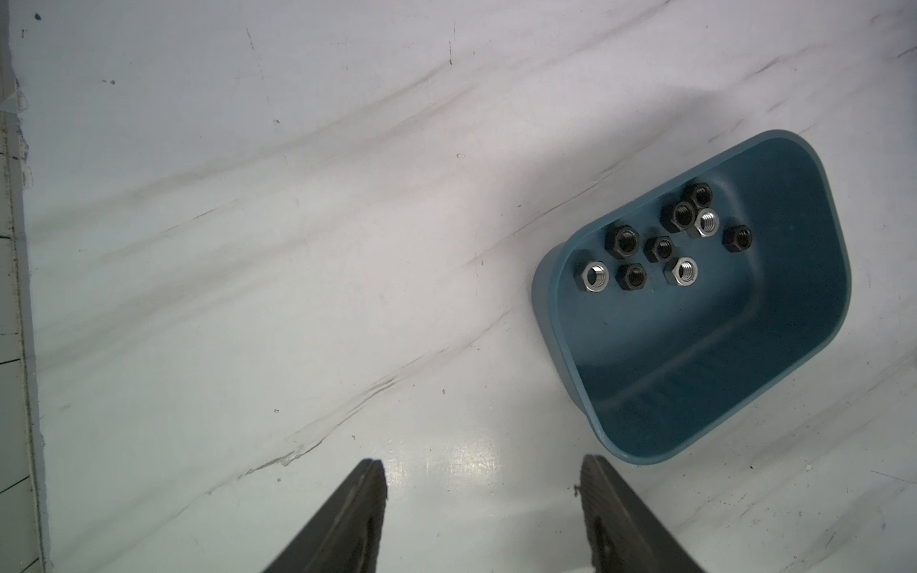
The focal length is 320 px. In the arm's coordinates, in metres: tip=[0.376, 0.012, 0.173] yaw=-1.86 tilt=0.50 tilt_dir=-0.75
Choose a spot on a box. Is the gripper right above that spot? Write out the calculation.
Box: at (696, 397)
Going straight down, the gripper lands at: (425, 352)
Offset right in the picture ≈ 0.224 m
Offset up in the picture ≈ -0.042 m
Picture right, in the arm's axes = (cos(yaw), sin(yaw)) = (cos(-1.86), sin(-1.86)) = (-0.285, -0.958)
Picture up, in the arm's axes = (-sin(yaw), cos(yaw)) = (0.958, -0.285)
Move = offset right · picture right + offset up · picture up = 0.224 · (-0.285, -0.958) + (-0.042) · (0.958, -0.285) = (-0.104, -0.203) m
New position = tip + move = (0.376, 0.012) + (-0.104, -0.203) = (0.272, -0.191) m
Distance to move = √((-0.104)² + (-0.203)²) = 0.228 m
Lined up (within 0.02 m)? 0.228 ≥ 0.02, so no
